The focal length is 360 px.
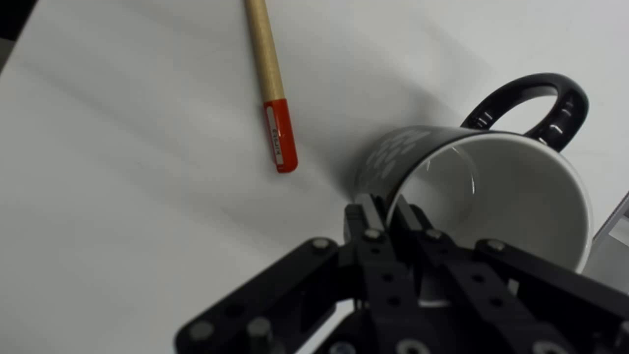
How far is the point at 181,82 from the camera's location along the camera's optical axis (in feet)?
0.765

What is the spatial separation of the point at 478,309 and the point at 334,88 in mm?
184

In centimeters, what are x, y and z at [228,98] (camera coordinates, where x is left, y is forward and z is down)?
(5.7, 23.8, -5.3)

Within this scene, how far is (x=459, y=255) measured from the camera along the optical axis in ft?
0.385

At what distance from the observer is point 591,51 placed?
0.256 meters

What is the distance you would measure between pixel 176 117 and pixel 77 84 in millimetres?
62

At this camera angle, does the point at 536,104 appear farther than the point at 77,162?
Yes

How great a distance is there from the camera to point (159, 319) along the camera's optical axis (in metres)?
0.265

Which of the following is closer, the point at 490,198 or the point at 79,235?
the point at 490,198

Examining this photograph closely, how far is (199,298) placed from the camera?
0.265 meters

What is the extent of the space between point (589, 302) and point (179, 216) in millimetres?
228

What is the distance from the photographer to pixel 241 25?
22.9 cm

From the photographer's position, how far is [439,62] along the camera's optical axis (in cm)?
24.7

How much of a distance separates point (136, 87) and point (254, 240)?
128 mm

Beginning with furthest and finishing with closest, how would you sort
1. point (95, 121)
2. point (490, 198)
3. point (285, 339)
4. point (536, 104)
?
point (536, 104) > point (95, 121) > point (490, 198) > point (285, 339)

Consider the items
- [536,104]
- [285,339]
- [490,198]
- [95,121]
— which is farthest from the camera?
[536,104]

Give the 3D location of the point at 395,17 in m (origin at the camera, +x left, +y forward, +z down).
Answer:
(-0.053, 0.238, -0.106)

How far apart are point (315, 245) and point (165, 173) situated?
0.162m

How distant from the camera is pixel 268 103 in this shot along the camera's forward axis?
230mm

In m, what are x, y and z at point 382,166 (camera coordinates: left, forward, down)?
(-0.034, 0.185, -0.006)

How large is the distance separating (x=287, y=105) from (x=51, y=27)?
150 mm

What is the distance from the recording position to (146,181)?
24.4cm

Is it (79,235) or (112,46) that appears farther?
(79,235)
